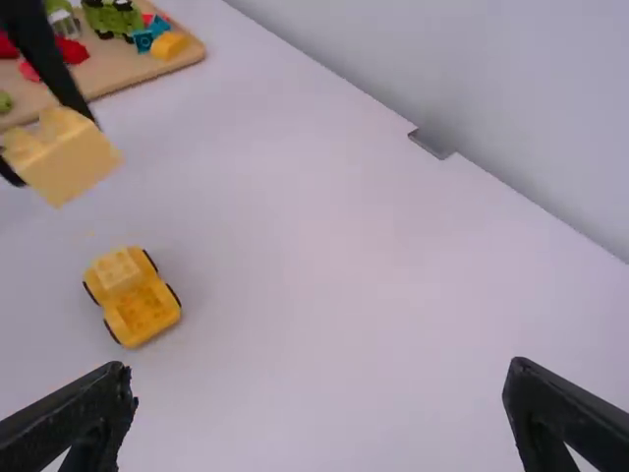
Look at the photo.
A ruler laid along the car would read about 3.4 inches.
